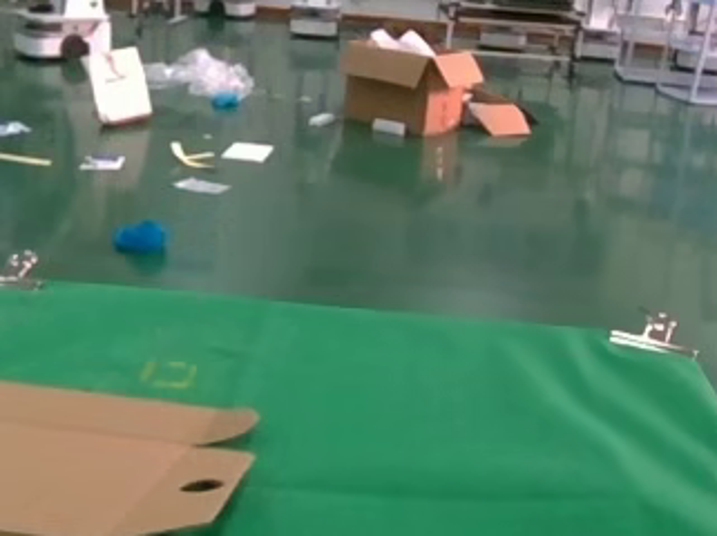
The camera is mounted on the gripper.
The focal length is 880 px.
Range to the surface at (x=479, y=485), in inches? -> 22.5 inches
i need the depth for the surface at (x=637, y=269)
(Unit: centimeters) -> 305.8 centimeters
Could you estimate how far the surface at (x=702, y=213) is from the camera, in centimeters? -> 360.9 centimeters
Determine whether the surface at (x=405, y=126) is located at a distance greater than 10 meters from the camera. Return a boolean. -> false
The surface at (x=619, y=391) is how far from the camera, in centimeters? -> 69.3 centimeters
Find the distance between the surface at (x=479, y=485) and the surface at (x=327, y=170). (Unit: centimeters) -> 323.7 centimeters
